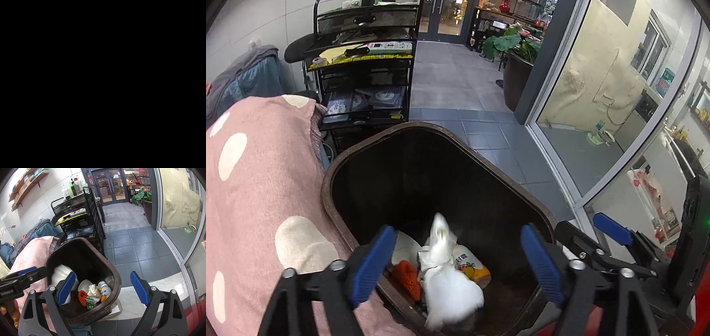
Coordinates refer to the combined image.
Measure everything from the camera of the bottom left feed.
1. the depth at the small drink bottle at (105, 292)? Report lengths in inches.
13.1in.
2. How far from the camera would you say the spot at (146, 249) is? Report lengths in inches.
39.0in.
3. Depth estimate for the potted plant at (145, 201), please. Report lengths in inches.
49.0in.
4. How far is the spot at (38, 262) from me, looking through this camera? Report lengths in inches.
9.5in.
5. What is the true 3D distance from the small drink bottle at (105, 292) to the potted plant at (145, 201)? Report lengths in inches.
69.2in.
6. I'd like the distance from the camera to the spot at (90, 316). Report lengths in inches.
4.7in.
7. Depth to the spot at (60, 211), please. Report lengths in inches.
23.7in.
